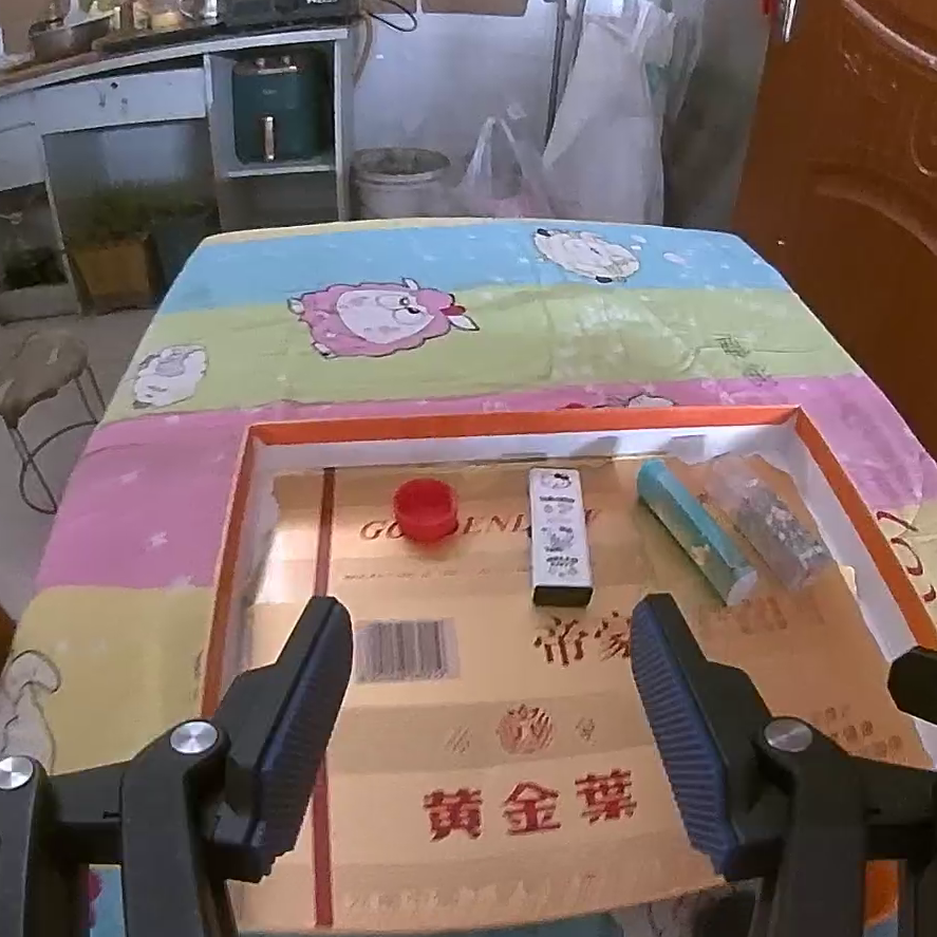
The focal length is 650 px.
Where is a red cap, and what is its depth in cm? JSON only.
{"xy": [424, 508], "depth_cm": 30.0}
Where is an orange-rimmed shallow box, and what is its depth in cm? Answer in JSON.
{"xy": [516, 423], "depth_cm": 32.7}
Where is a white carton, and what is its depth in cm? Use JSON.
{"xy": [561, 537], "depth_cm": 28.6}
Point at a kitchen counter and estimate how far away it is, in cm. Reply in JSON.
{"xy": [144, 61], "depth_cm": 117.9}
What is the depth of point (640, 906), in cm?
17.9
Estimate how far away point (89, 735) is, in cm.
20.4
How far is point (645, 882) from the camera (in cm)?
18.6
